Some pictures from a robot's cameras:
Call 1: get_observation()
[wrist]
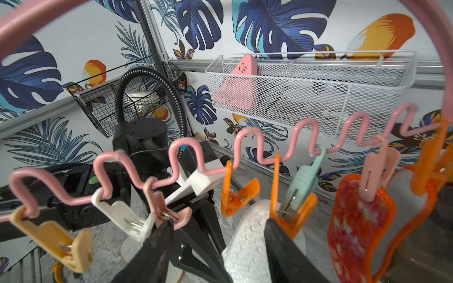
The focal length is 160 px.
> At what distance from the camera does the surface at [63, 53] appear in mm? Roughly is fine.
495 millimeters
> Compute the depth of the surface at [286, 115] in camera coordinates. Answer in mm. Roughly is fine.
363 millimeters
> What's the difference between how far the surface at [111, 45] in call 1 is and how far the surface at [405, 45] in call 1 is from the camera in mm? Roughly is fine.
308 millimeters
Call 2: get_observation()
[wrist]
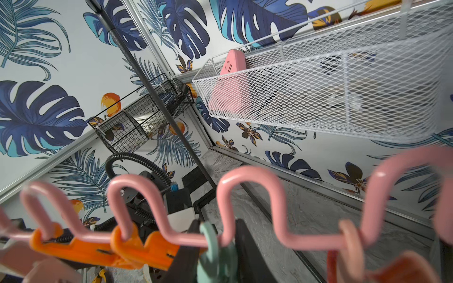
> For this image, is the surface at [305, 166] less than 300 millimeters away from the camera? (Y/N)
N
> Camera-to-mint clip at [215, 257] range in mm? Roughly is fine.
69 millimeters
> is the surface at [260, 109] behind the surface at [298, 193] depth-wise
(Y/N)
N
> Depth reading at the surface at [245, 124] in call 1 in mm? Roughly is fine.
650 millimeters
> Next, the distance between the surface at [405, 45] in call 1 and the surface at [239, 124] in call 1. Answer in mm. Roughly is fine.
476 millimeters
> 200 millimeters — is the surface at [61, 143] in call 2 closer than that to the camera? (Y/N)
N
